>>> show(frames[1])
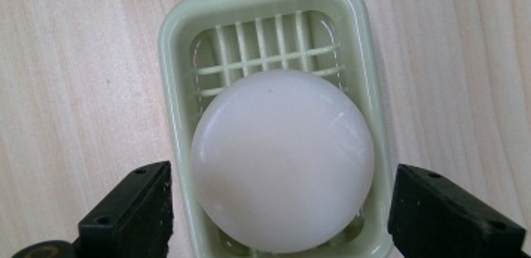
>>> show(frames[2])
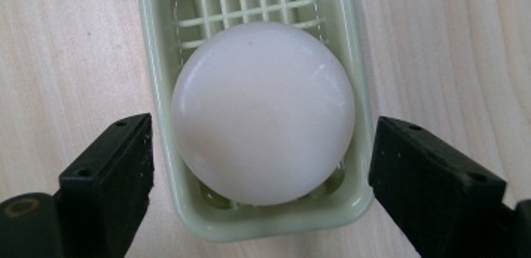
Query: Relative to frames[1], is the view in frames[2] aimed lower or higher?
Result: Lower
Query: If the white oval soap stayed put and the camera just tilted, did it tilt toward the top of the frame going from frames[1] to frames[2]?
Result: No
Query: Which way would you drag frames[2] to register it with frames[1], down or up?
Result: Down
